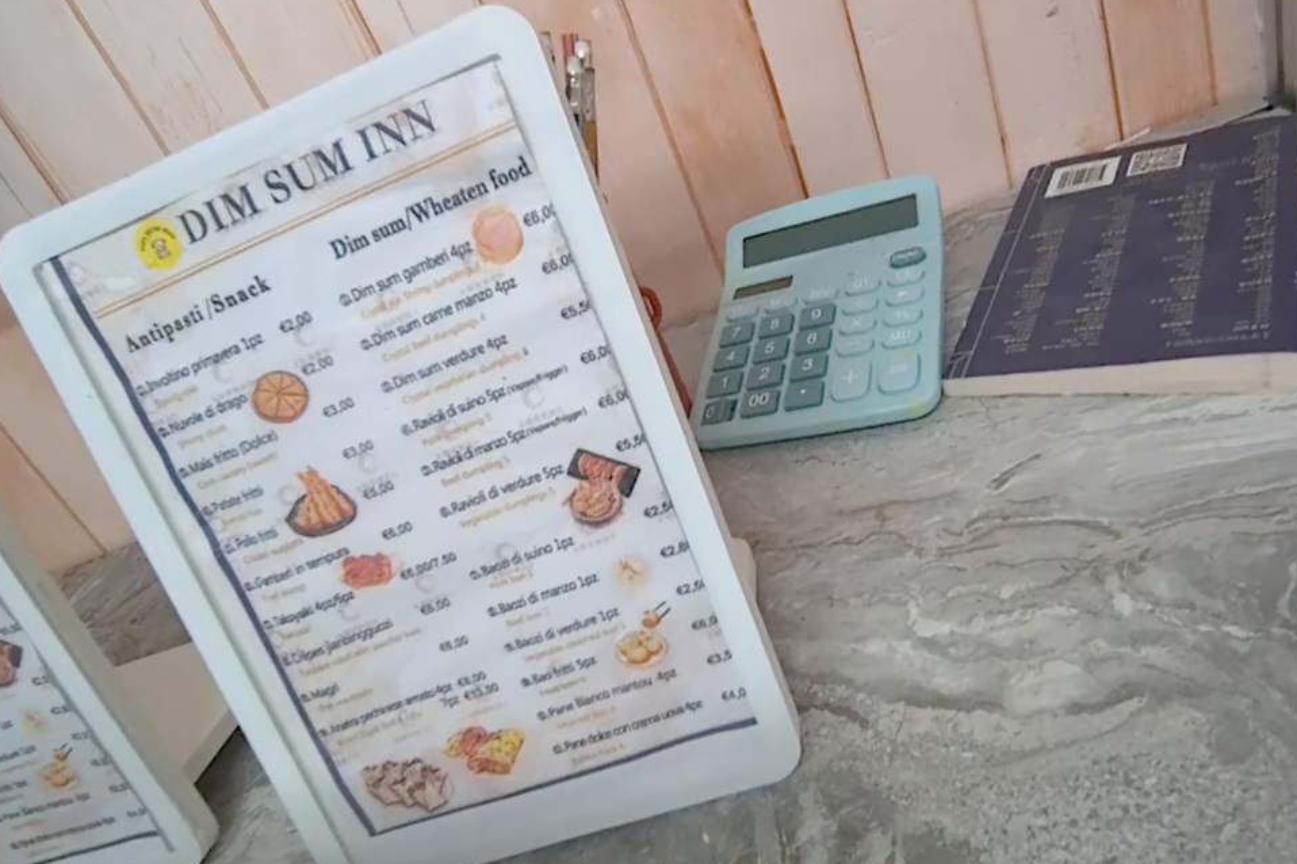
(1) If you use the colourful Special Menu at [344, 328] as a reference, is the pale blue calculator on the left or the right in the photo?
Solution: Right.
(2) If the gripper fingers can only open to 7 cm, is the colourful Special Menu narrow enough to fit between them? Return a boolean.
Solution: False
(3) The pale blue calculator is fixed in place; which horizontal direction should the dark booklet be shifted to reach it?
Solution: Left.
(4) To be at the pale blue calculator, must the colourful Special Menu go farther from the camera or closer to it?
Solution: Farther.
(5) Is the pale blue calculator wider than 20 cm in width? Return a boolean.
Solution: False
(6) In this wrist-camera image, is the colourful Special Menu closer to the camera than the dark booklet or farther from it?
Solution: Closer.
